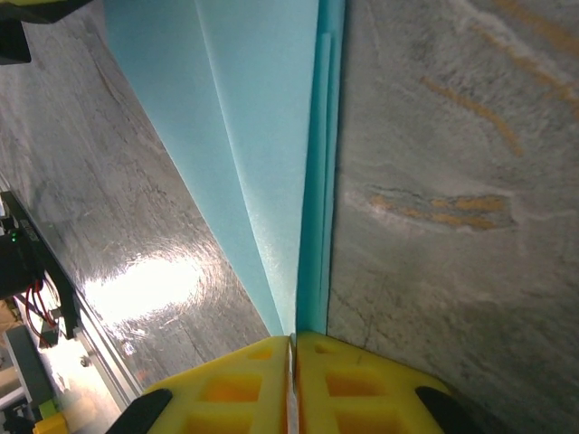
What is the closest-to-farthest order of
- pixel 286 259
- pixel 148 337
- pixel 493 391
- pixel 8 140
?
1. pixel 493 391
2. pixel 286 259
3. pixel 148 337
4. pixel 8 140

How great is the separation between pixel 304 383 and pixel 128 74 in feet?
0.38

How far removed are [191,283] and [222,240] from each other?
33mm

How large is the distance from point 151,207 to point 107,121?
0.04 meters

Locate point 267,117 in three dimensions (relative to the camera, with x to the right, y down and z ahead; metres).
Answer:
(-0.005, -0.023, 0.081)

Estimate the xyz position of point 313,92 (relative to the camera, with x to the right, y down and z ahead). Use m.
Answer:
(0.004, -0.025, 0.070)

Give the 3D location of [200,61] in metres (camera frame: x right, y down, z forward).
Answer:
(-0.024, -0.042, 0.094)

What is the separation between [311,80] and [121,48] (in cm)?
8.9

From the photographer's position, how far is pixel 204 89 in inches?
3.79

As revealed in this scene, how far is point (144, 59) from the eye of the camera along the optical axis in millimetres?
114

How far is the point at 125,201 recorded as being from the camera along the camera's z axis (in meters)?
0.16

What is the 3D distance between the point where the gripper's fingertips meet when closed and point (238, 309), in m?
0.03

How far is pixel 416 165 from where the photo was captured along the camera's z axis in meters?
0.06

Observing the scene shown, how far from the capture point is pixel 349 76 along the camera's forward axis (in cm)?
6.4

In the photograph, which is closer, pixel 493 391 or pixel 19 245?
pixel 493 391

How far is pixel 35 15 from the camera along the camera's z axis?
0.09m

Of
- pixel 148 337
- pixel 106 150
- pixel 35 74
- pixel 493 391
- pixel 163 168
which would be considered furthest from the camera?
pixel 35 74

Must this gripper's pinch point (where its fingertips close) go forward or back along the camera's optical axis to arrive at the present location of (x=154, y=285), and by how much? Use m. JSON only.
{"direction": "forward", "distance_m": 0.066}

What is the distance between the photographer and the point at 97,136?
0.16 m

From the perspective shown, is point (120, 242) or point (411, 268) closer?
point (411, 268)

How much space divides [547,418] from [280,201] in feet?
0.21

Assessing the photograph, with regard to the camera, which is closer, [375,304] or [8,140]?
[375,304]

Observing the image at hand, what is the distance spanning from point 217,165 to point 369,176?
0.163ft

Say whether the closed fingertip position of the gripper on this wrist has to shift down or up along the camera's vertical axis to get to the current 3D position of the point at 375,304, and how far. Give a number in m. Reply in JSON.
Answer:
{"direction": "up", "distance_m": 0.017}

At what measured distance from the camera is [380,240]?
69mm

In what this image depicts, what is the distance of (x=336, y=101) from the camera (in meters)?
0.07

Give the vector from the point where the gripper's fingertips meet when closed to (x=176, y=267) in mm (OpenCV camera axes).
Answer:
(-45, -16, 44)
